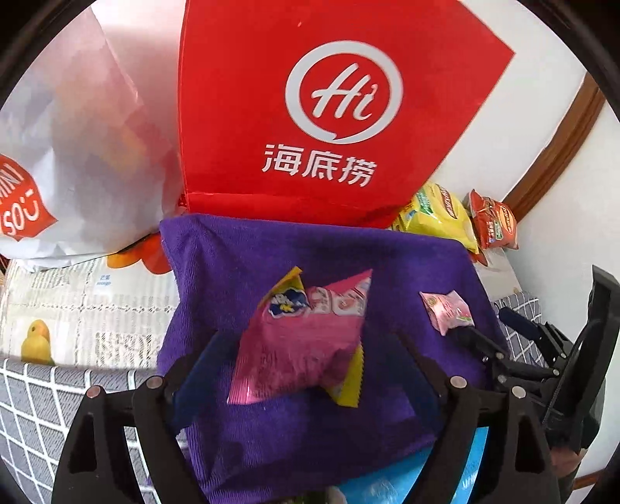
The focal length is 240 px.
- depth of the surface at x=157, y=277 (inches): 7.3
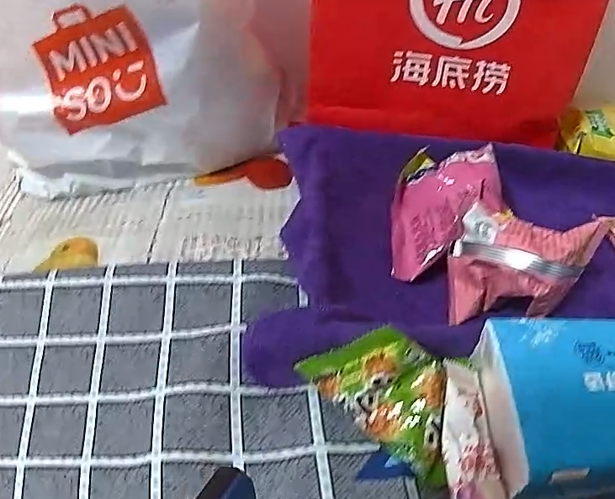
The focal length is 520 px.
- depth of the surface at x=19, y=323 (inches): 11.6
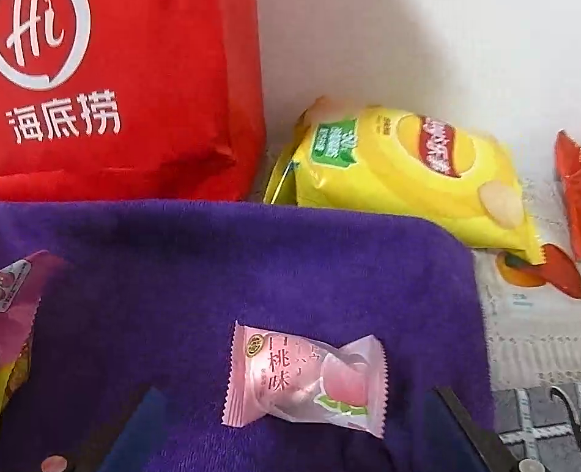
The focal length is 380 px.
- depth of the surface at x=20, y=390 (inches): 6.1
